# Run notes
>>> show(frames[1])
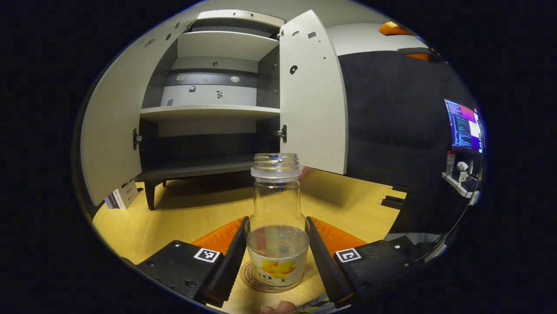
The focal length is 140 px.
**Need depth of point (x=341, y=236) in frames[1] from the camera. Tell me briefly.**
About 9.4 cm from the camera.

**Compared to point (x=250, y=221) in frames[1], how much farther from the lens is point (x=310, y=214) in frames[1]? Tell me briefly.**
I'd say 22.7 cm.

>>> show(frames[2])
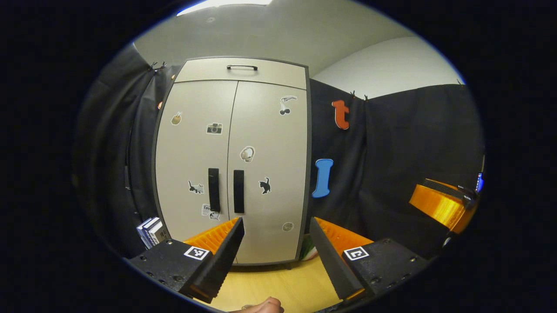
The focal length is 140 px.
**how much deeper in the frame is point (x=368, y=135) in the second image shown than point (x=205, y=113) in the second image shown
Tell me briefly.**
Looks like 66.6 cm.

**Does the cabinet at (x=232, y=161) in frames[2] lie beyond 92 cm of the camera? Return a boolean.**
False

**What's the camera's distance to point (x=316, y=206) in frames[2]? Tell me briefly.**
Depth: 95.3 cm.

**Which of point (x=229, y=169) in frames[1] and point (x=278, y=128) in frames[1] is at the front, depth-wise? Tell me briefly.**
Point (x=229, y=169) in frames[1] is the nearer one.

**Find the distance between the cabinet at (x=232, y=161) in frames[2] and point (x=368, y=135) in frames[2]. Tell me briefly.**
Best guess: 115.4 cm.

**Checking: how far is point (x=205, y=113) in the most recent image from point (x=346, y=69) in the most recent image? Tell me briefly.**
It comes to 202.9 cm.

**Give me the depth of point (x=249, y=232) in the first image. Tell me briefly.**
About 10.3 cm.

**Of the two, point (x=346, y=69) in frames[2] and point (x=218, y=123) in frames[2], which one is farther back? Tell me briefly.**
Probably point (x=346, y=69) in frames[2].

